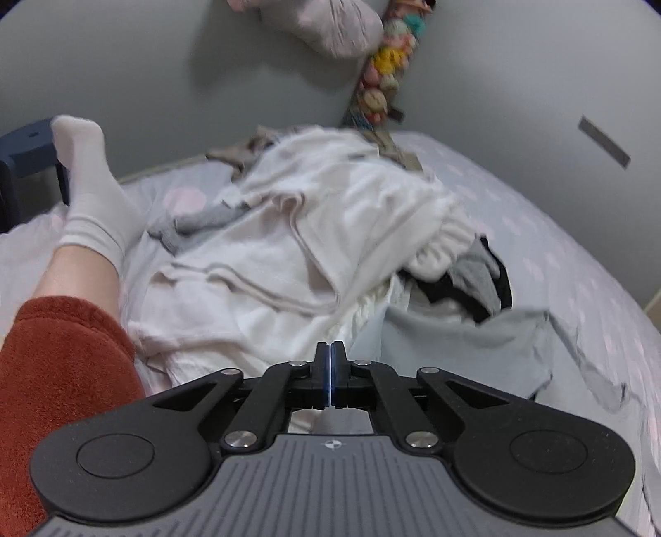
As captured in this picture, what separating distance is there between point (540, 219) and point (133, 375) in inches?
48.15

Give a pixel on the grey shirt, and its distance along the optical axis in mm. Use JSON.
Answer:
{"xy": [463, 347], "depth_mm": 332}

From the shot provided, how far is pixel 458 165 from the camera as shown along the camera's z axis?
0.973 meters

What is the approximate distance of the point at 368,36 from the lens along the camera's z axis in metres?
1.310

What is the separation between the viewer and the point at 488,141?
1.649 metres

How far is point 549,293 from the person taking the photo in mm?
542

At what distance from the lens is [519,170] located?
159.9cm

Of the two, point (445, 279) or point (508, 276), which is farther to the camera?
point (508, 276)

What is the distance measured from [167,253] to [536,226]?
3.315ft

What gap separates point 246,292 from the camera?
261 millimetres

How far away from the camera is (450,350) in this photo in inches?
12.41

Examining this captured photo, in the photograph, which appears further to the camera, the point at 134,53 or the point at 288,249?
the point at 134,53

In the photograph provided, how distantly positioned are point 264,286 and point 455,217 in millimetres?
258

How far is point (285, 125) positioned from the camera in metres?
1.583

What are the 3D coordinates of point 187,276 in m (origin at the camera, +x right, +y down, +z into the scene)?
(-0.134, 0.001, 0.263)

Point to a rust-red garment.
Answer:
(62, 372)

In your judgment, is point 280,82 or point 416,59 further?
point 416,59

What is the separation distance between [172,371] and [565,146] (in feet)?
6.974

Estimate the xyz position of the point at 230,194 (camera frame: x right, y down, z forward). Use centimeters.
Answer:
(-13.3, -10.7, 37.8)
